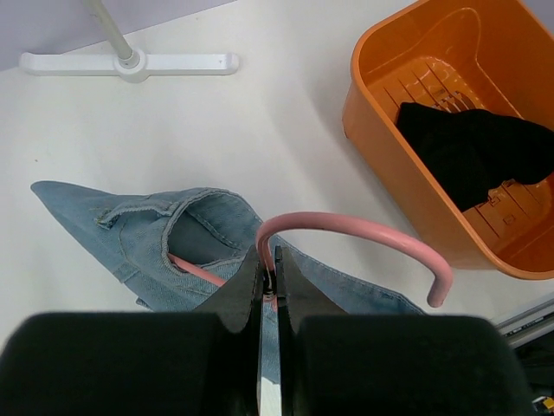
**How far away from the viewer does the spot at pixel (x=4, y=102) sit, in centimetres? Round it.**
About 58 centimetres

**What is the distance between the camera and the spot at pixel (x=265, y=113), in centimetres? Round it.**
About 60 centimetres

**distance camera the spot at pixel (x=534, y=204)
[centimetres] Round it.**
About 56 centimetres

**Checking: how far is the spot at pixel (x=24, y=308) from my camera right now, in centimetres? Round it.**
About 51 centimetres

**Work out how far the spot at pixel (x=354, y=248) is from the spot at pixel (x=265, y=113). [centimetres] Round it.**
About 28 centimetres

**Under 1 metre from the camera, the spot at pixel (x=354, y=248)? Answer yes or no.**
Yes

